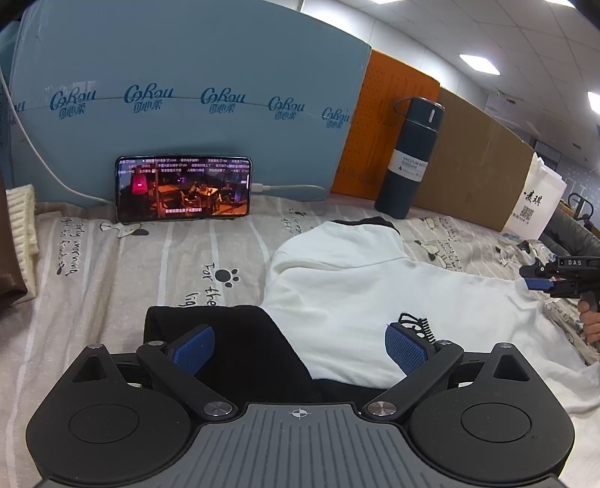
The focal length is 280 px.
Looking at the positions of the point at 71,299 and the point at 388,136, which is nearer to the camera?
the point at 71,299

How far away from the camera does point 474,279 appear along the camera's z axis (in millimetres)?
313

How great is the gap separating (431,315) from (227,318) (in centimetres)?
17.7

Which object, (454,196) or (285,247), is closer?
(285,247)

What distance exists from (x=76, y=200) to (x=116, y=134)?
82 mm

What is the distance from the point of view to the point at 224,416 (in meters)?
0.057

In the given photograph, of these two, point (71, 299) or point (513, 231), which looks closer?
point (71, 299)

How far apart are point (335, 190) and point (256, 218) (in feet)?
0.741

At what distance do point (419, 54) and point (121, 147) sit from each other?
512.6cm

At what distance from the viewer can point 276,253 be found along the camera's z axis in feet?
0.800

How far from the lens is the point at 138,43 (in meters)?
0.178

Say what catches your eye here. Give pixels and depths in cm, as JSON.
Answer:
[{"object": "dark blue bottle", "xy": [409, 158], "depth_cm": 41.9}, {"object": "striped cartoon sheet", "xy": [169, 263], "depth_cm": 20.7}, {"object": "white garment", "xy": [360, 285], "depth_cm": 24.2}, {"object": "phone", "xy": [184, 190], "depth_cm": 27.9}]

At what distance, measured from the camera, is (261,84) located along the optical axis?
0.281 metres

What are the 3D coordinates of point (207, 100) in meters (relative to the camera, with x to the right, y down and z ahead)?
(-0.103, -0.172, 0.259)

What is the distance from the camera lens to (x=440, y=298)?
0.253m

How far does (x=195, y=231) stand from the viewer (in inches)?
10.24

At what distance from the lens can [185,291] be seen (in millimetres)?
191

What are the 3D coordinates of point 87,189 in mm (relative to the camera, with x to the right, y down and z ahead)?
(-228, -73, 227)
